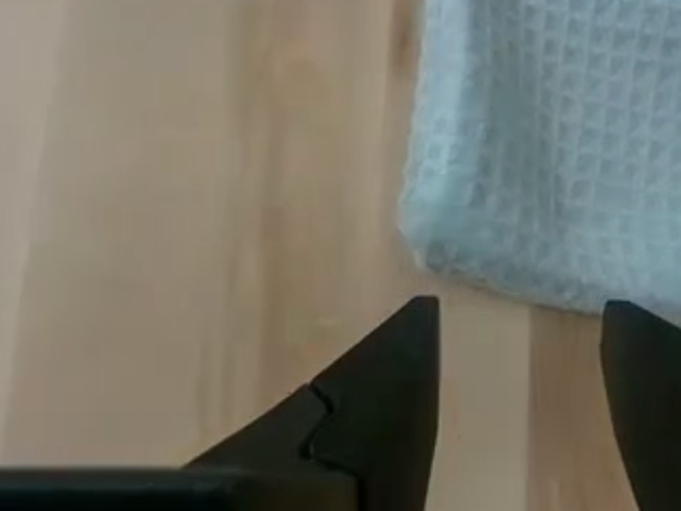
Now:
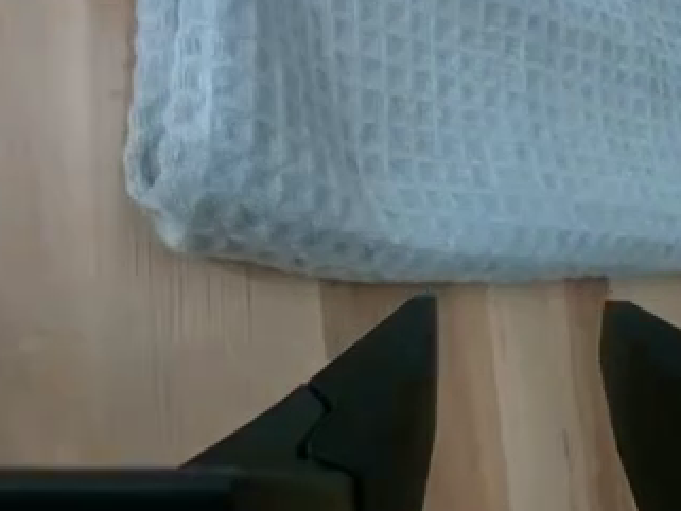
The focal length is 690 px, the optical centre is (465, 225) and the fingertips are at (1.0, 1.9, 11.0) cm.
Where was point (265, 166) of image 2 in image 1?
[480, 217]
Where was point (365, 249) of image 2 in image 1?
[557, 284]
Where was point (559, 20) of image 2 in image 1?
out of view
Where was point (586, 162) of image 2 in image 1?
out of view
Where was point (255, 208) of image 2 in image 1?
[470, 247]
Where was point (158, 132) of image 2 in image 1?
[412, 188]
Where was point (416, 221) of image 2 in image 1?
[607, 266]
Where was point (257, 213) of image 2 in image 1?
[472, 251]
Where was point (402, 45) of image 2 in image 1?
[619, 116]
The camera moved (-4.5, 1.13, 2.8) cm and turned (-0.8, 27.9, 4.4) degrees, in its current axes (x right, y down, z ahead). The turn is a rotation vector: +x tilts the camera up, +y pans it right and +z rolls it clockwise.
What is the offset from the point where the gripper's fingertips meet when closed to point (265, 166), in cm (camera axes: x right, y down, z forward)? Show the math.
In image 1: (480, 217)
Lens distortion: small
Corrected for the turn = (480, 217) rotated by (0.8, -27.9, -4.4) degrees = (118, 219)
Shift in x = 118 - 265 = -147 px
Pixels from centre = 118 - 465 = -347 px
Depth = (focal length × move right - pixels from centre × move ahead) / shift = (690 × (-4.5) - (-347) × 2.8) / (-147) = (-3105 - (-971.6)) / (-147) = -2133.4 / (-147) = 14.5 cm
Right of the camera = (x - centre x) × depth / focal length = (265 - 465) × 14.5 / 690 = -4.2 cm
Down from the camera = (y - centre y) × depth / focal length = (166 - 225) × 14.5 / 690 = -1.2 cm
Offset = (right, down, depth) - fingertips = (-4.2, -1.2, 14.5) - (1.0, 1.9, 11.0) = (-5.2, -3.1, 3.5) cm
Between the fingers? no
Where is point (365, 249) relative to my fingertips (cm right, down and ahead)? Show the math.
In image 1: (557, 284)
Lens distortion: small
Corrected for the turn = (557, 284) rotated by (0.8, -27.9, -4.4) degrees = (214, 283)
Shift in x = 214 - 365 = -151 px
Pixels from centre = 214 - 465 = -251 px
Depth = (focal length × move right - pixels from centre × move ahead) / shift = (690 × (-4.5) - (-251) × 2.8) / (-151) = (-3105 - (-702.8)) / (-151) = -2402.2 / (-151) = 15.9 cm
Right of the camera = (x - centre x) × depth / focal length = (365 - 465) × 15.9 / 690 = -2.3 cm
Down from the camera = (y - centre y) × depth / focal length = (249 - 225) × 15.9 / 690 = 0.6 cm
Offset = (right, down, depth) - fingertips = (-2.3, 0.6, 15.9) - (1.0, 1.9, 11.0) = (-3.3, -1.3, 4.9) cm
Between the fingers? no
